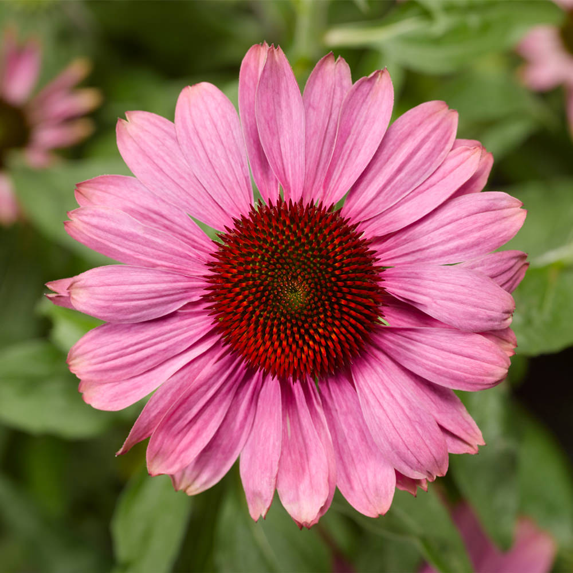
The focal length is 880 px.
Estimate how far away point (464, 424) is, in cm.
17.1
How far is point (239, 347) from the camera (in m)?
0.188
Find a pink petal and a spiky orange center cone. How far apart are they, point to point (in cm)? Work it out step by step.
Pink petal: pixel (250, 121), depth ≈ 17.8 cm
Spiky orange center cone: pixel (294, 290), depth ≈ 18.8 cm
Offset across the image ≈ 3.5 cm
Depth offset = 18.8 − 17.8 = 1.0 cm
Distance = √(offset across the image² + depth offset²) = √(3.5² + 1.0²) = 3.6 cm
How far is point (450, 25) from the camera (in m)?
0.231
